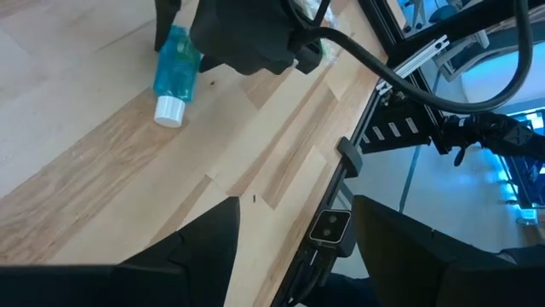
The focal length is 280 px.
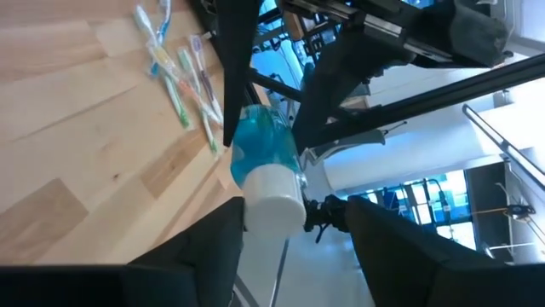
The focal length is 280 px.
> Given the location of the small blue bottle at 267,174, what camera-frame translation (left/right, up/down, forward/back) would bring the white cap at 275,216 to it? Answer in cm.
0.3 to the left, 1.5 up, 0.6 forward
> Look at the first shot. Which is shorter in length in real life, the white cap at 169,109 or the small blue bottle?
white cap
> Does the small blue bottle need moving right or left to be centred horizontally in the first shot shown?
right
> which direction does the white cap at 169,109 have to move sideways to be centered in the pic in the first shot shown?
right
